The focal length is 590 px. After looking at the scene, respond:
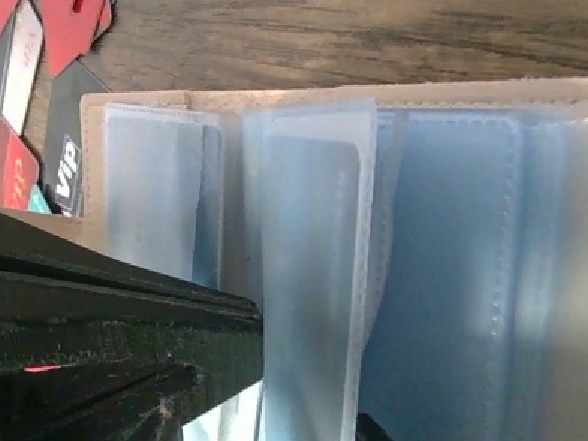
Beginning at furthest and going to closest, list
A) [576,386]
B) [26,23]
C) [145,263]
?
[26,23]
[145,263]
[576,386]

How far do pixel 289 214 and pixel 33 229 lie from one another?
0.173ft

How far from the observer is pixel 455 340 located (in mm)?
92

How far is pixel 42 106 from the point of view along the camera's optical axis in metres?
0.231

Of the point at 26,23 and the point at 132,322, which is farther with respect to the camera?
the point at 26,23

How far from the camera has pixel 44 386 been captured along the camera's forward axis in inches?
5.03

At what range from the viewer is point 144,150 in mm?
152

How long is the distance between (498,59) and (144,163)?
0.304 feet

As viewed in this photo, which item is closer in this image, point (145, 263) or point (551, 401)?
point (551, 401)

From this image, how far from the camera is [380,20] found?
0.352 ft

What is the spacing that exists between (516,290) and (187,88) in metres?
0.102

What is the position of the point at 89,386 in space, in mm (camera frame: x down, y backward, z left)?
(37, -125, 46)

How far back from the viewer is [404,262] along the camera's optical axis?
9.8 cm

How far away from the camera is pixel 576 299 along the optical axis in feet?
0.261

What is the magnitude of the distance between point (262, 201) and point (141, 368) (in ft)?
0.151

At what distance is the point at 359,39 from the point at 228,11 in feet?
0.139

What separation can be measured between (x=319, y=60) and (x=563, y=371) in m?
0.072

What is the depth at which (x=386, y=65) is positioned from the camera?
0.107 meters

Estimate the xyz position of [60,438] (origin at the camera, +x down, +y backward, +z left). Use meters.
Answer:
(0.045, -0.115, 0.048)

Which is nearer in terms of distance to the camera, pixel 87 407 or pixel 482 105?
pixel 482 105

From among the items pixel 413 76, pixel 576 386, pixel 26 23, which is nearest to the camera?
pixel 576 386

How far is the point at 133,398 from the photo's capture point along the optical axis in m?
0.119

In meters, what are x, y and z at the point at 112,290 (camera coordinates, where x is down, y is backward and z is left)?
(0.014, -0.110, 0.035)
